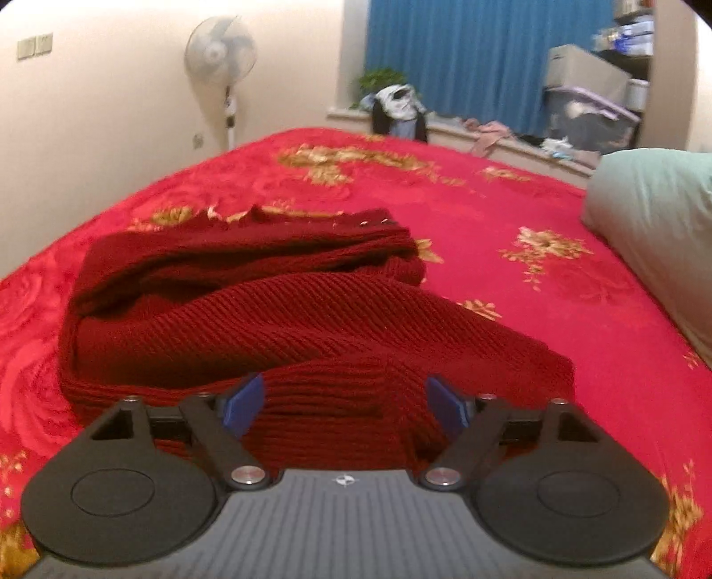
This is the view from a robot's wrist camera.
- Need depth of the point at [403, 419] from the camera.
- Around 18.4 cm.
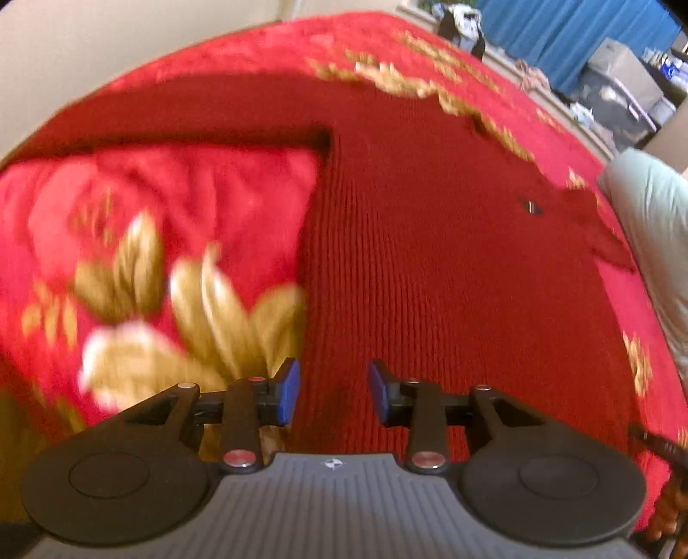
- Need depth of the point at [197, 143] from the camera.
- Around 24.9 cm.
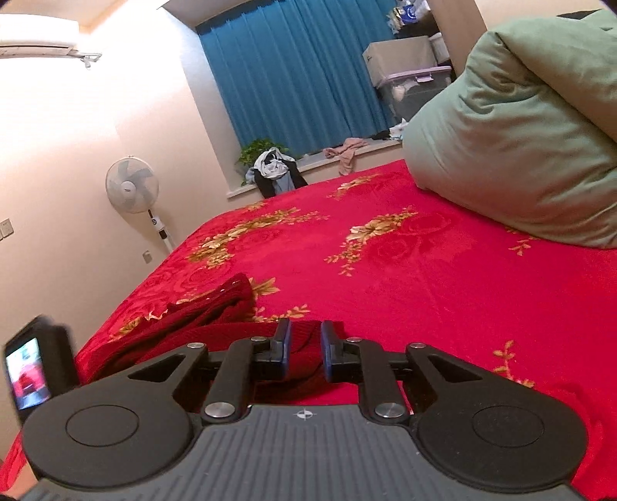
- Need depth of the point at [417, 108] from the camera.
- Around 174.7 cm.
